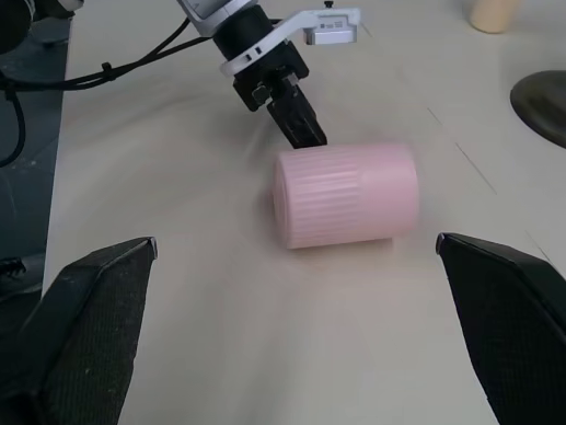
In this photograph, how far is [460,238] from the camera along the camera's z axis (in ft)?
0.321

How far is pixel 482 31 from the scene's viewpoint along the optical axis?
586 millimetres

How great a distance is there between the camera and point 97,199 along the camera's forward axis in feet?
1.196

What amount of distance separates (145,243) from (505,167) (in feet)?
1.323

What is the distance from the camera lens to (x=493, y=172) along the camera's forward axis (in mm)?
408

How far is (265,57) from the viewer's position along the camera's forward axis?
0.333 meters

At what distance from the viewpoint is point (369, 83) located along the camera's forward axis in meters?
0.497

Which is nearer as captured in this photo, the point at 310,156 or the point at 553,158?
the point at 310,156

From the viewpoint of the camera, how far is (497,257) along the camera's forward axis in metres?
0.079

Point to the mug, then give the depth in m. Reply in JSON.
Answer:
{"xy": [347, 194], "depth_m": 0.291}

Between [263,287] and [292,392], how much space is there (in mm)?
78

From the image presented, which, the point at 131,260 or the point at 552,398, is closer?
the point at 552,398

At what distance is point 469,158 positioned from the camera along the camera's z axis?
42.0 centimetres

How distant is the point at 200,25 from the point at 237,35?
1.14 inches

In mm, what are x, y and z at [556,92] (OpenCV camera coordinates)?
(302, -132, 472)

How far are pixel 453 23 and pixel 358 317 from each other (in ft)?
1.612

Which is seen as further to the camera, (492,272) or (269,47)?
(269,47)

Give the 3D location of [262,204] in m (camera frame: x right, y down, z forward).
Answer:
(-0.018, -0.007, 0.368)
